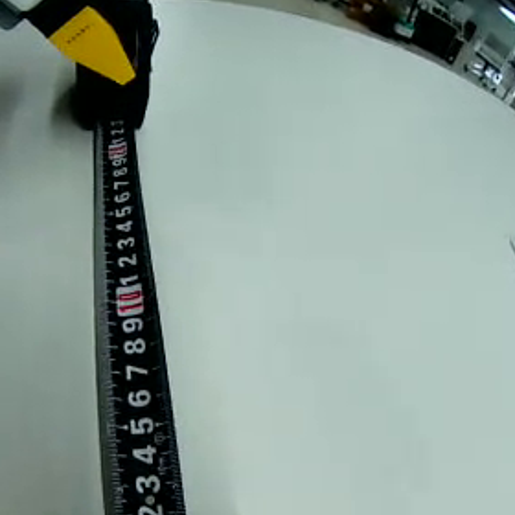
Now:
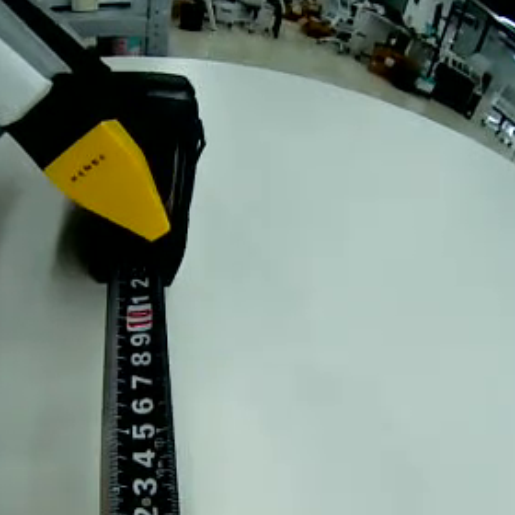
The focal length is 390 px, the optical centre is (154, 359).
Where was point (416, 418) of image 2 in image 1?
[353, 218]
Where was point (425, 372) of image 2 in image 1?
[360, 192]
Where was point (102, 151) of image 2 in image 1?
[87, 23]
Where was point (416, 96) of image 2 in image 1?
[396, 40]
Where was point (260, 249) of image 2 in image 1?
[212, 110]
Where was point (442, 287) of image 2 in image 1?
[377, 144]
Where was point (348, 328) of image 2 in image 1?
[287, 157]
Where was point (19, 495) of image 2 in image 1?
[27, 260]
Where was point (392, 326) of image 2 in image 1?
[327, 160]
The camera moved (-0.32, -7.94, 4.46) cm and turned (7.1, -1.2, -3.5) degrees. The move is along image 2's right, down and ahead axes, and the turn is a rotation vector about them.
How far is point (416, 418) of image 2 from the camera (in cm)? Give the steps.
Match in image 1: (353, 218)
Lens distortion: too large to triangulate
Depth by eye ≈ 15.9 cm
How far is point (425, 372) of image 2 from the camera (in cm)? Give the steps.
Match in image 1: (360, 192)
Lens distortion: too large to triangulate
Depth by eye ≈ 17.3 cm
